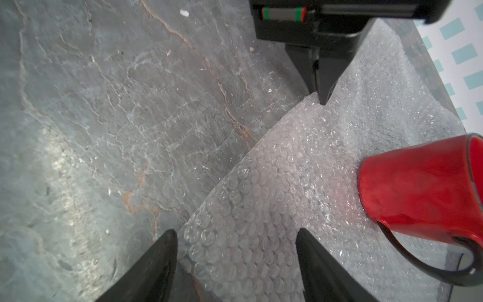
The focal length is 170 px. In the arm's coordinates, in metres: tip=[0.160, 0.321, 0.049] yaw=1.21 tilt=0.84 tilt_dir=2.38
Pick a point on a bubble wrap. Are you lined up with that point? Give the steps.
Bubble wrap: pixel (289, 189)
Going straight down, the gripper lands at: (218, 232)
Gap right in the image ≈ 0.069 m
Gap up in the image ≈ 0.032 m
Image right, in the arm's axes = (cos(yaw), sin(yaw)) = (cos(1.21), sin(1.21)) = (0.353, 0.936)
Image up, in the arm's axes = (-sin(yaw), cos(yaw)) = (-0.936, 0.353)
Move = gap right × image right + gap up × image up = 0.069 × (0.353, 0.936) + 0.032 × (-0.936, 0.353) = (-0.006, 0.076) m
Goal = tip + move = (0.160, 0.321) + (-0.006, 0.076) = (0.154, 0.397) m
Distance to move = √((-0.006)² + 0.076²) = 0.076 m
Lined up (within 0.02 m)? 0.076 ≥ 0.02, so no
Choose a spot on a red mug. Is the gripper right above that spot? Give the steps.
Red mug: pixel (421, 184)
Going straight down, the gripper lands at: (218, 232)
Gap right in the image ≈ 0.165 m
Gap up in the image ≈ 0.035 m
Image right, in the arm's axes = (cos(yaw), sin(yaw)) = (cos(1.21), sin(1.21)) = (0.353, 0.936)
Image up, in the arm's axes = (-sin(yaw), cos(yaw)) = (-0.936, 0.353)
Move = gap right × image right + gap up × image up = 0.165 × (0.353, 0.936) + 0.035 × (-0.936, 0.353) = (0.025, 0.167) m
Goal = tip + move = (0.160, 0.321) + (0.025, 0.167) = (0.185, 0.488) m
Distance to move = √(0.025² + 0.167²) = 0.169 m
Lined up (within 0.02 m)? 0.169 ≥ 0.02, so no
